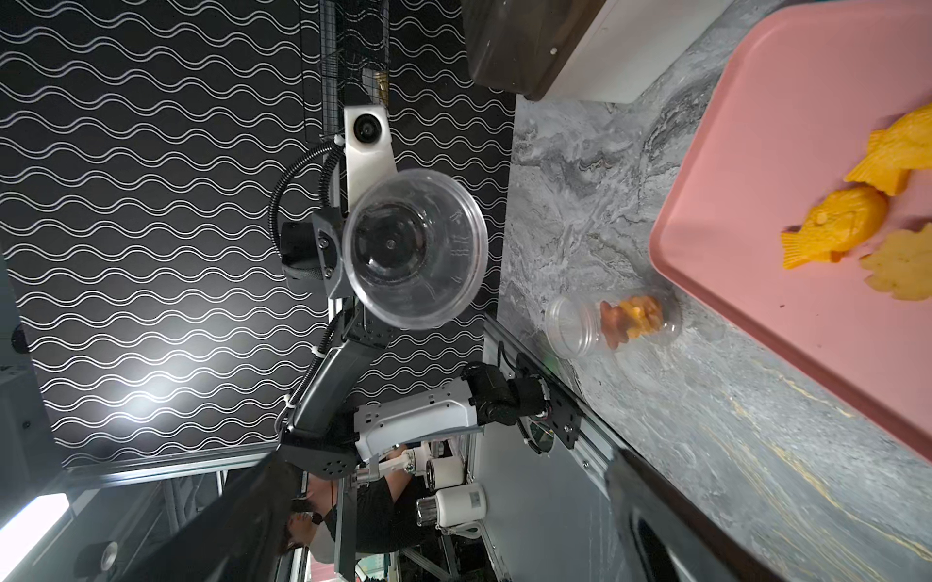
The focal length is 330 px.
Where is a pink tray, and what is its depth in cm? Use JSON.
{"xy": [830, 69], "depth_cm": 23.4}
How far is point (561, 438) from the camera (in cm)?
54.1
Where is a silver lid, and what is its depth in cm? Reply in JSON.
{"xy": [428, 502], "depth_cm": 88.5}
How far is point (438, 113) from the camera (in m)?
0.732
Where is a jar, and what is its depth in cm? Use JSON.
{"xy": [590, 322], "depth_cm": 31.8}
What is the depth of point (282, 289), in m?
0.707
